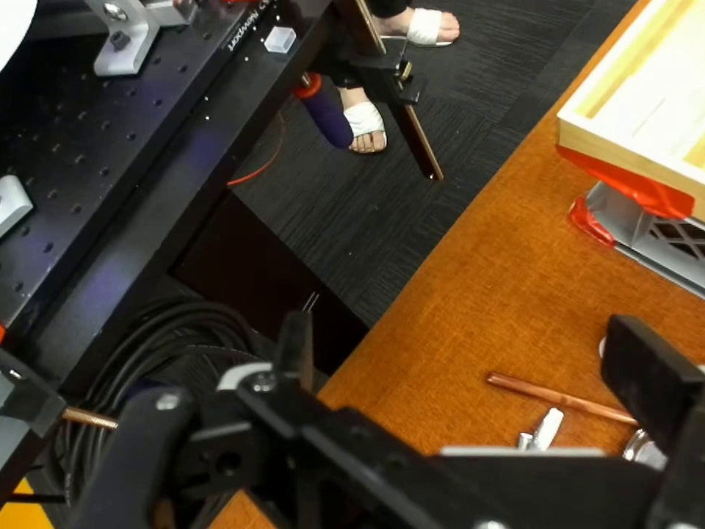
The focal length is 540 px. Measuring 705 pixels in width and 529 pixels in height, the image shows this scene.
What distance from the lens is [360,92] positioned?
4.121ft

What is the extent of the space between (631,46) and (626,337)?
338 mm

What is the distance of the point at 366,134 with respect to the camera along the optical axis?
1218 millimetres

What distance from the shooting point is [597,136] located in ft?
1.24

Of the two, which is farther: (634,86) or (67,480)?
(634,86)

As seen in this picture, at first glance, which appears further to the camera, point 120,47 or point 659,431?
point 120,47

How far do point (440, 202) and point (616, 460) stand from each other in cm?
103.0

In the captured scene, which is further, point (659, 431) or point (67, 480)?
point (67, 480)

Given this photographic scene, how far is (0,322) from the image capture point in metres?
0.28

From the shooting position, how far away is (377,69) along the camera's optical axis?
0.35 meters

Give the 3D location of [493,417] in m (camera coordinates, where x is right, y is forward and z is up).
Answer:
(0.122, 0.463, -0.132)

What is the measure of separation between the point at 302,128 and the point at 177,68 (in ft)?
3.41

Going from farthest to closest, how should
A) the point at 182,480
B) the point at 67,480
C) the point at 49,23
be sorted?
the point at 49,23 > the point at 67,480 > the point at 182,480

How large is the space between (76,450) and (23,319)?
0.08m

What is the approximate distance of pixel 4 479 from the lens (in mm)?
255

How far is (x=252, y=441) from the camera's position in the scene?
4.45 inches

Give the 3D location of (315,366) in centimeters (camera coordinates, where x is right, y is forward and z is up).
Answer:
(-4.1, 59.8, -11.3)

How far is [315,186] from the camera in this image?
48.44 inches

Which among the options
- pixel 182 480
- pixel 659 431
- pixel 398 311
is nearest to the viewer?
pixel 182 480

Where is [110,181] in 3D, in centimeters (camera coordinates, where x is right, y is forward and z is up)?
(-13.0, 29.3, 4.5)

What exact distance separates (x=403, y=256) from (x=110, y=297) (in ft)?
2.73

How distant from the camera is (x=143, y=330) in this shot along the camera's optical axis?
12.40 inches

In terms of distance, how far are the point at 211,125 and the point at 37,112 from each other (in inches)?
4.96
